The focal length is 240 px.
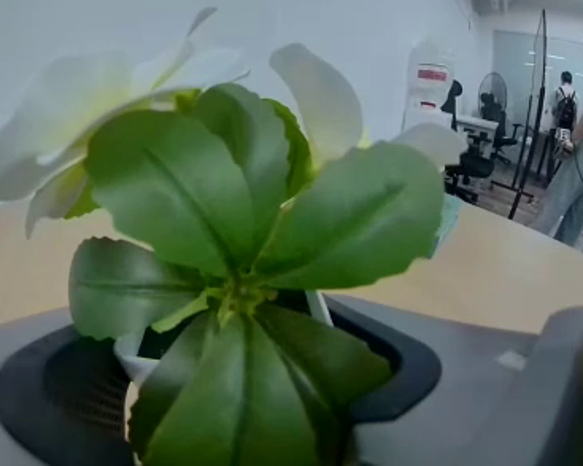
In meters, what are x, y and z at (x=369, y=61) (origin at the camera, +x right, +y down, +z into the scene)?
(0.435, -0.813, 1.029)

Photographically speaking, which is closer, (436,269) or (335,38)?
(436,269)

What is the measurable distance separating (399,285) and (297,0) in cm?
89.7

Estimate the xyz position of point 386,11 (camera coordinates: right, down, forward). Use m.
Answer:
(0.604, -1.124, 0.985)

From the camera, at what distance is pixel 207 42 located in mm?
476

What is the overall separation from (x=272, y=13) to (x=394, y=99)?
3.510 feet

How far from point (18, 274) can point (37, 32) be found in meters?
0.500

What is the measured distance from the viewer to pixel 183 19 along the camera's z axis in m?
0.406

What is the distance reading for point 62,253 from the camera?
0.744ft

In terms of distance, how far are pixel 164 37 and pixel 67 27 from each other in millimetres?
233

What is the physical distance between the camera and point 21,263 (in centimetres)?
19.1

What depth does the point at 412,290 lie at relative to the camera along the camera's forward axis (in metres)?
0.268

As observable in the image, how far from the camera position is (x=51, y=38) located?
22.4cm

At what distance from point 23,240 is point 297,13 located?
0.987m

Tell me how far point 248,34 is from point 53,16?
0.525 m

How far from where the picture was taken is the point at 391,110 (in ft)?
4.559

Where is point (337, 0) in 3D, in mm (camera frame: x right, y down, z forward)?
(257, -905, 727)

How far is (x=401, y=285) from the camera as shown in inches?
10.77

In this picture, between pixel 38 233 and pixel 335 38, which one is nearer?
pixel 38 233

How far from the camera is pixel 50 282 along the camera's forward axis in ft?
0.612
